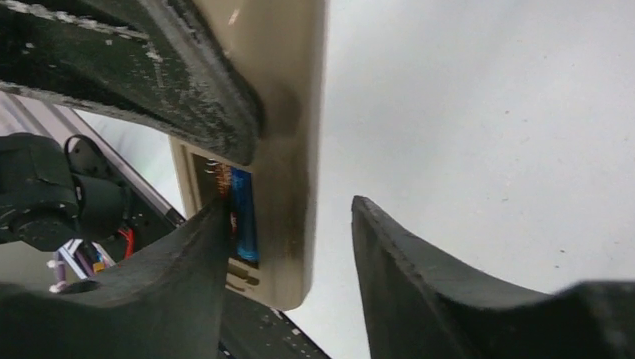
The distance from the camera to the bright blue battery seen at x=242, y=216 is 135 millimeters.
In this image, the depth of the remote control seen at x=290, y=66 is roughly 98 millimeters.
The camera is separated from the surface at x=336, y=356 by 349 millimeters.
From the viewpoint of this photo, the surface at x=132, y=252 is 424 millimeters away.
Straight-line distance, the remote control seen at x=290, y=66 to the surface at x=211, y=316: 70 millimeters.
The real-world distance between the bright blue battery seen at x=242, y=216 and the surface at x=575, y=183 is approximately 268 millimeters.
The camera sees the surface at x=211, y=316 at a depth of 117 millimeters.
From where the picture was taken, the surface at x=129, y=265 is about 87 millimeters away.
